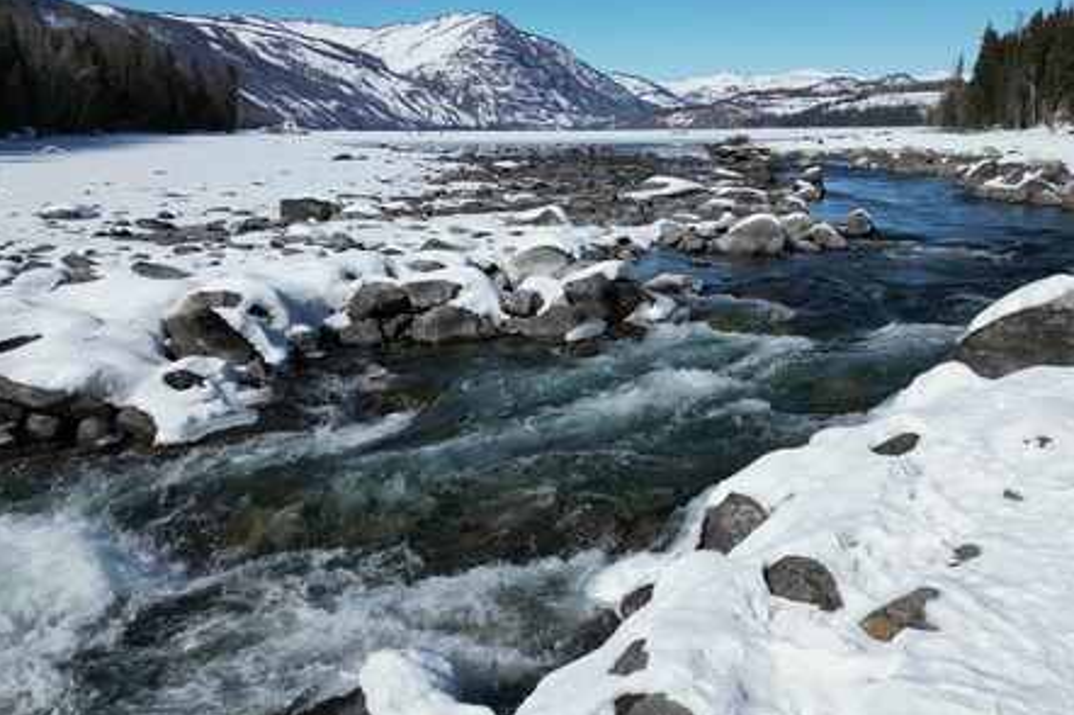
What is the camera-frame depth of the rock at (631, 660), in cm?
587.5
